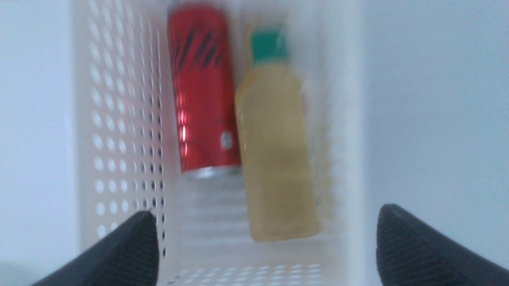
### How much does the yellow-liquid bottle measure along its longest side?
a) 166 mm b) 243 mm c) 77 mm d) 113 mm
a

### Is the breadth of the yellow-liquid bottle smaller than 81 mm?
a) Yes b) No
a

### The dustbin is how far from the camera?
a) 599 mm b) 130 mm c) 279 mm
c

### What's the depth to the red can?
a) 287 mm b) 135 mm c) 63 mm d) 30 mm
a

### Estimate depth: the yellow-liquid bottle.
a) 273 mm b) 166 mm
a

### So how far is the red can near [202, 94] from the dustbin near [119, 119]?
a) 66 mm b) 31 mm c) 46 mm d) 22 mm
a

